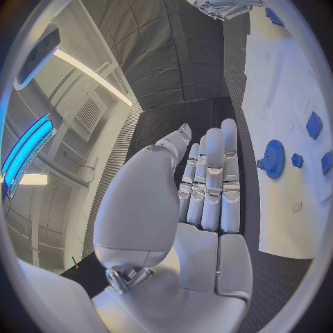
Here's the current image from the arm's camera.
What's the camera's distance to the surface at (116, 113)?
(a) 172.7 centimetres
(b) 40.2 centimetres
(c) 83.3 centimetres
a

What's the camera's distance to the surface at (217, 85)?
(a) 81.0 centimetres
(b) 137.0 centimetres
a

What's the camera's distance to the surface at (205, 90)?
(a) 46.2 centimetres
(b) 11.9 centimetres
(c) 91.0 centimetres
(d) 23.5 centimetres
c

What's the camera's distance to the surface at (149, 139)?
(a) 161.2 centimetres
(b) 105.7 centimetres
b

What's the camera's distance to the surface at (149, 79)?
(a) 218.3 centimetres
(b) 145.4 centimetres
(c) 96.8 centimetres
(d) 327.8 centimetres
c

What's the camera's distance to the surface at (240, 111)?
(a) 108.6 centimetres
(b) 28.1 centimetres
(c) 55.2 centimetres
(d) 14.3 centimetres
b

